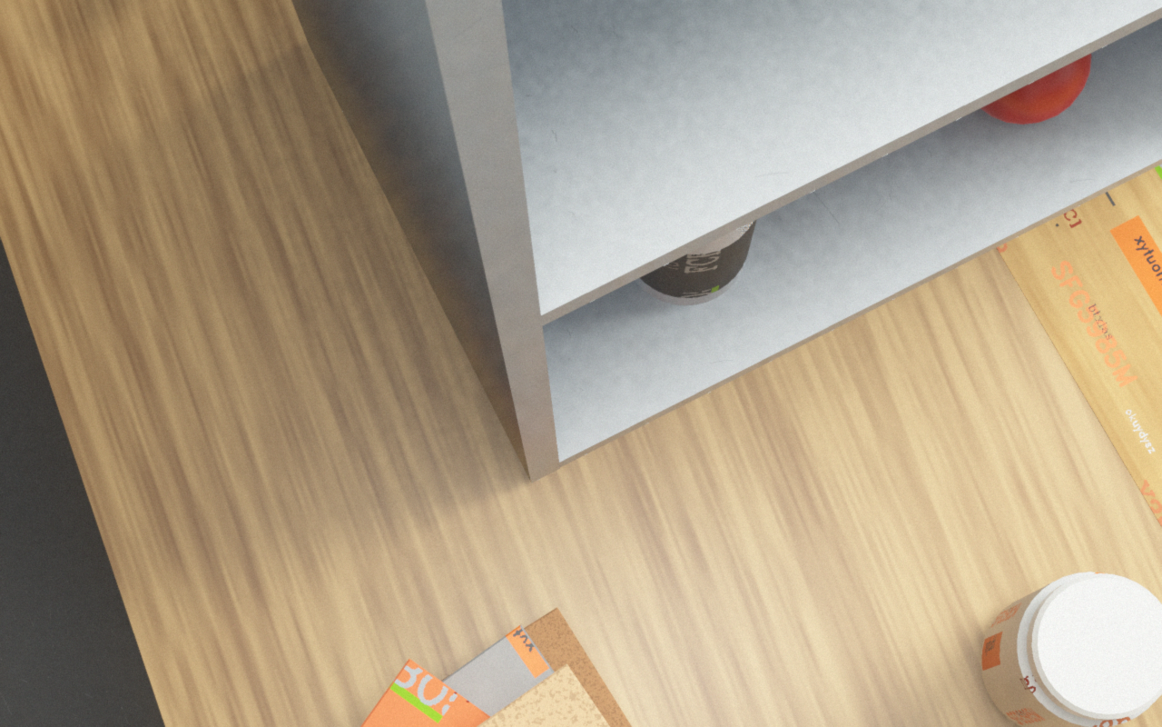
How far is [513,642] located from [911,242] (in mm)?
273

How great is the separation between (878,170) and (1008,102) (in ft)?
0.231

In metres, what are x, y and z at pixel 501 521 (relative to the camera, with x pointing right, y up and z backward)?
(-0.037, -0.073, -0.978)

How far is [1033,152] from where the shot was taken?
99.6 centimetres

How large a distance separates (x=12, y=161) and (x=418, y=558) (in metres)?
0.277

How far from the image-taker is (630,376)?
97.6 cm

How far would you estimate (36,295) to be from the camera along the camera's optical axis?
100.3cm

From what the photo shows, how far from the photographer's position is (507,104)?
1.551 feet

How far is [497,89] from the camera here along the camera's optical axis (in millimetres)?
460

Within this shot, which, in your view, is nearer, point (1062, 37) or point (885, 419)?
point (1062, 37)

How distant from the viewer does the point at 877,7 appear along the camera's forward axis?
701 millimetres

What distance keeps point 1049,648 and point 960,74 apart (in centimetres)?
27.0

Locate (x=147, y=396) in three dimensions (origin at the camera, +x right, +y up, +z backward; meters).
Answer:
(-0.204, -0.016, -0.992)

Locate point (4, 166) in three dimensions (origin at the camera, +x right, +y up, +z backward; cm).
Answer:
(-27.8, 9.5, -101.6)

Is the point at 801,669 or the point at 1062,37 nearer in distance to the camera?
the point at 1062,37

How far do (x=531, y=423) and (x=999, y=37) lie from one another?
0.253 metres

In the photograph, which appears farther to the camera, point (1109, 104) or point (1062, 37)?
point (1109, 104)

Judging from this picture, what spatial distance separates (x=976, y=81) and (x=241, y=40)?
451mm

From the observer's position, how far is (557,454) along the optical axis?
94.3 cm

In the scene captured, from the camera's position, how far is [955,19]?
699 millimetres

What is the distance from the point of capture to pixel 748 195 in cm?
68.8
